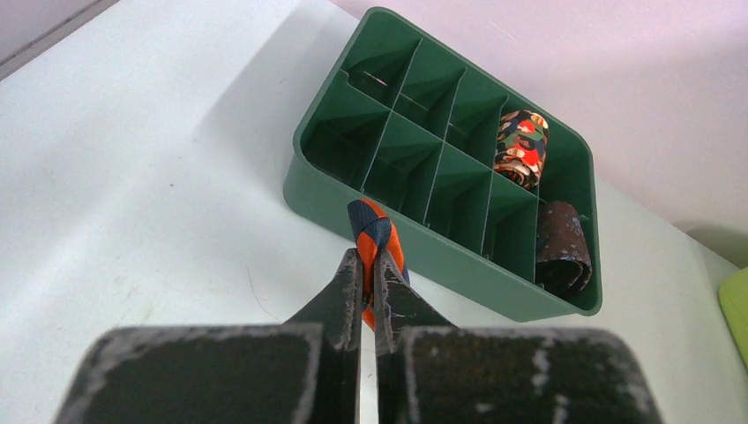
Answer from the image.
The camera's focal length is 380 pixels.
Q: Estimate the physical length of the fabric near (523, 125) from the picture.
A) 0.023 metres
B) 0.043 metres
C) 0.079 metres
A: C)
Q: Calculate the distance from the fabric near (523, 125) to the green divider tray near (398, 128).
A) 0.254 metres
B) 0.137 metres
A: B)
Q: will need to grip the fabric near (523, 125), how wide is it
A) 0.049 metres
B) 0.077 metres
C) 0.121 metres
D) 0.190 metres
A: A)
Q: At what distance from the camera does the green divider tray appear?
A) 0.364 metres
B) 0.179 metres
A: A)
